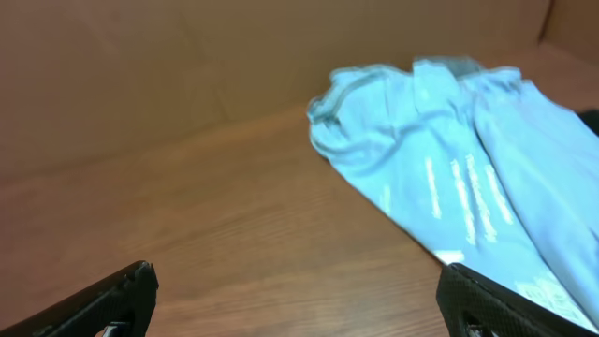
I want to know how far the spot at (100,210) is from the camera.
Approximately 0.539 metres.
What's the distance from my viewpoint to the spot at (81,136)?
0.628 metres, roughly.
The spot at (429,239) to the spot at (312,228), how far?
About 0.146 metres, straight-line.
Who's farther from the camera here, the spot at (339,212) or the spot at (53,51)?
The spot at (53,51) is further away.
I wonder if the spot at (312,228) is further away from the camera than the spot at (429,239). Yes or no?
Yes.
